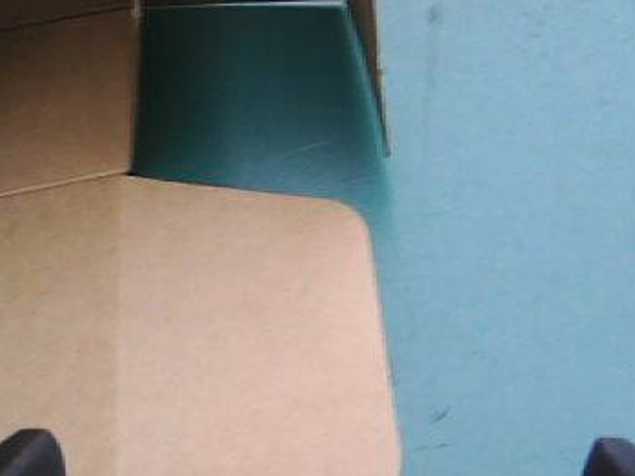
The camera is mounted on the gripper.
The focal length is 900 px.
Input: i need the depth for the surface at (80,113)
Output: 395 mm
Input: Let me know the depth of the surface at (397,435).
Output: 309 mm
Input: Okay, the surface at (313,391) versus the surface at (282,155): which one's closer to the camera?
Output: The surface at (313,391)
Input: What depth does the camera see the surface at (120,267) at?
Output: 353 mm
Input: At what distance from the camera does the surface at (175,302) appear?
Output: 342 mm
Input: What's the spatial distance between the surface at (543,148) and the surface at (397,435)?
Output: 132 mm
